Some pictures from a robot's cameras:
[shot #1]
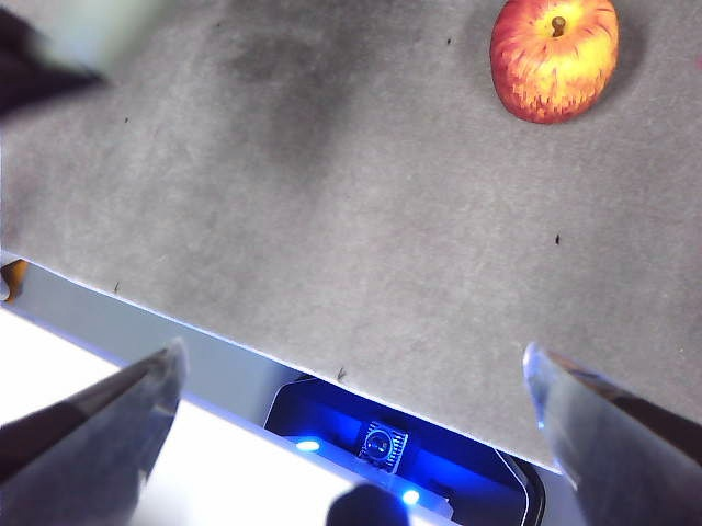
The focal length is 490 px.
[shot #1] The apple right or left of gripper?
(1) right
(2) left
(1)
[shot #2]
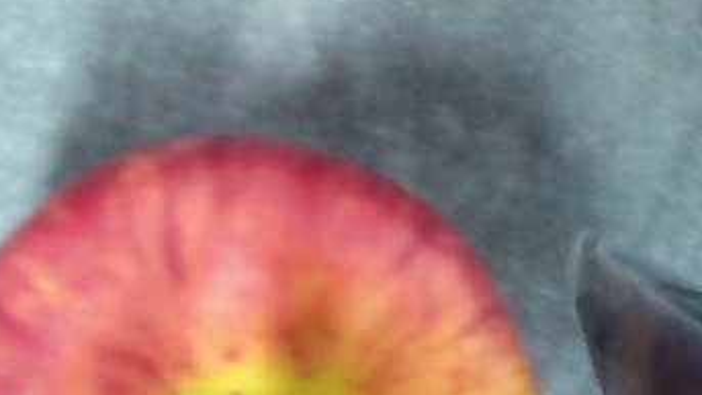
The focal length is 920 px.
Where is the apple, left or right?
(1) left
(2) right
(1)
